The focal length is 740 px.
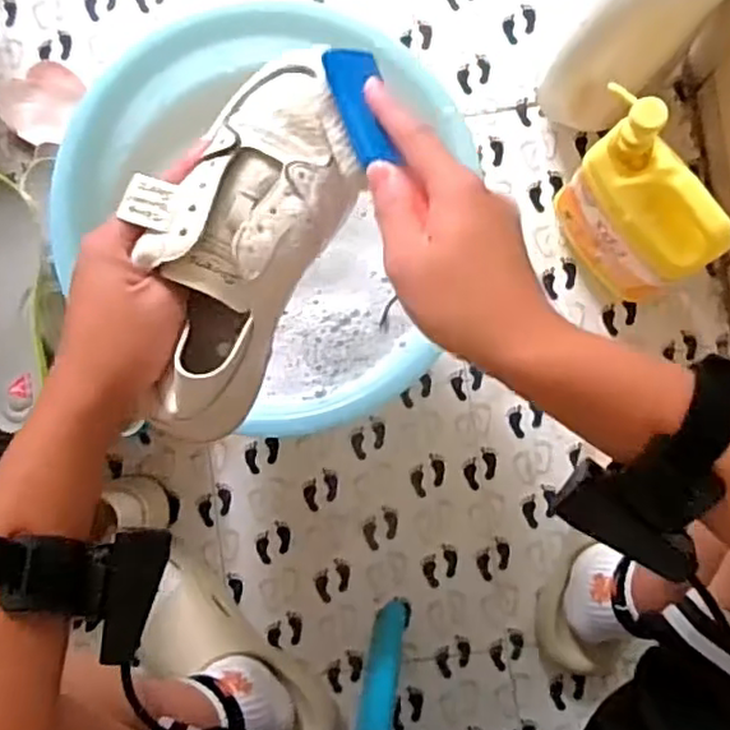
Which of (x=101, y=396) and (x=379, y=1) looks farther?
(x=379, y=1)

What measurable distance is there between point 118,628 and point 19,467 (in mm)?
99

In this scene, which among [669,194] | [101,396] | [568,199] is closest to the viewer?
[101,396]

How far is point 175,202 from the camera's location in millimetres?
411

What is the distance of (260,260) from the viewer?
0.391 meters

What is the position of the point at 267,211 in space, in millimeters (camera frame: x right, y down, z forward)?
(-53, -84, 403)

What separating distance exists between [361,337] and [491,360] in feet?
0.944

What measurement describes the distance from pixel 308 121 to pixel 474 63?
0.518 meters

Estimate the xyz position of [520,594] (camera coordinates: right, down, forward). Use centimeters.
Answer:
(17.5, 25.8, 82.2)

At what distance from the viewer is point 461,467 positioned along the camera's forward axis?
0.832 metres

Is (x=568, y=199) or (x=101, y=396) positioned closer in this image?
(x=101, y=396)

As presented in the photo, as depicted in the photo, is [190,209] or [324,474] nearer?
[190,209]

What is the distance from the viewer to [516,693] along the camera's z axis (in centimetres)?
81.8

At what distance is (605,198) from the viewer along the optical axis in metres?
0.676

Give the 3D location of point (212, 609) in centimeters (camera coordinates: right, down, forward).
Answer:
(-16.0, 25.6, 77.0)

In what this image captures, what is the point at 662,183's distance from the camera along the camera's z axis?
2.032 ft

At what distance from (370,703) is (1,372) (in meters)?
0.453

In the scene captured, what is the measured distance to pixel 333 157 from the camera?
0.420 m

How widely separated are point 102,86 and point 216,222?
0.260 metres

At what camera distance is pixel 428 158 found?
37.3 cm

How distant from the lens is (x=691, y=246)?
2.063 ft

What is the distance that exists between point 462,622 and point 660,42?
624mm

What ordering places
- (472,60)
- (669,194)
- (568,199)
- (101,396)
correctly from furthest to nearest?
(472,60)
(568,199)
(669,194)
(101,396)
